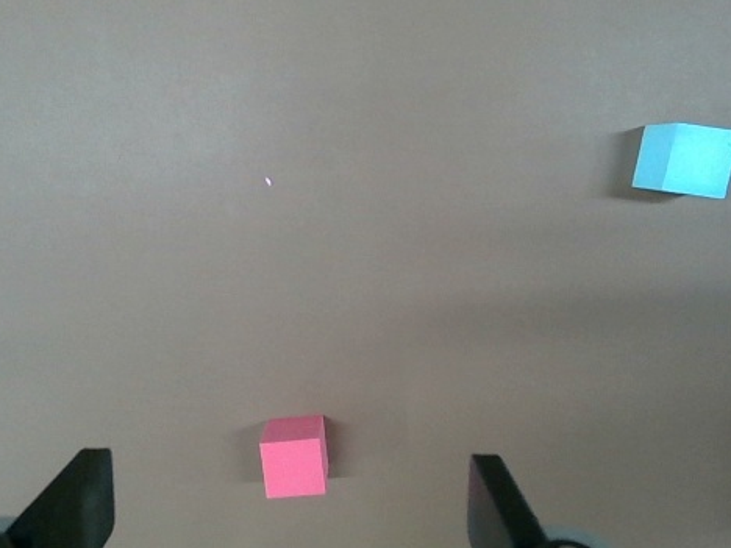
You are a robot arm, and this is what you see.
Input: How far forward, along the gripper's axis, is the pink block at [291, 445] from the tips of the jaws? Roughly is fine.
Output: 0.42 metres
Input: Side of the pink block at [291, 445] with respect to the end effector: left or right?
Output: left
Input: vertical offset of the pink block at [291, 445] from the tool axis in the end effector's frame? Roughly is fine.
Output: down by 0.16 metres
